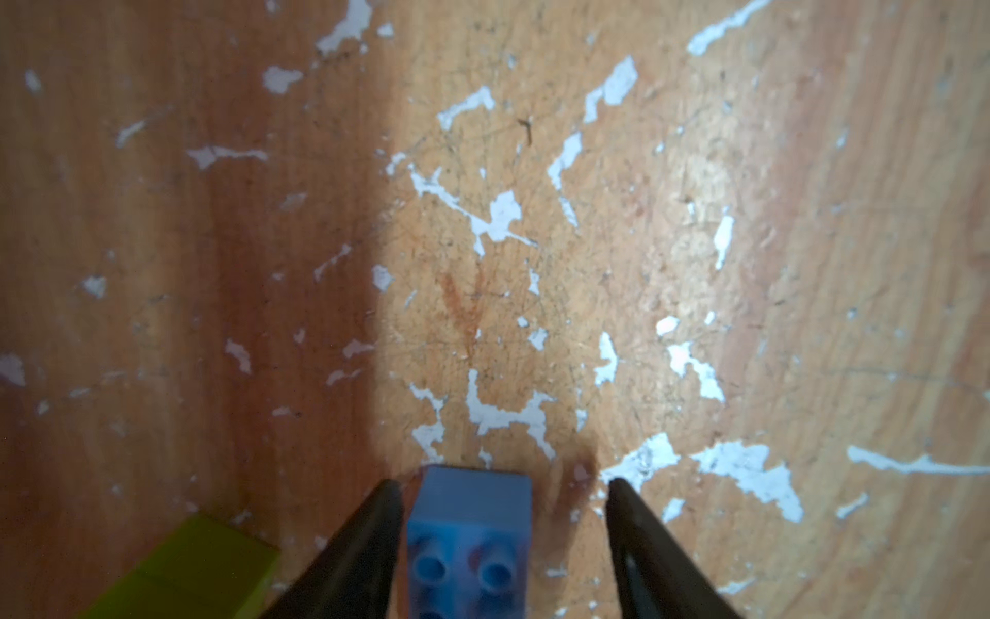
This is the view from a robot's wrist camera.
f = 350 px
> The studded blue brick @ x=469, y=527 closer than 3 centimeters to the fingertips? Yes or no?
yes
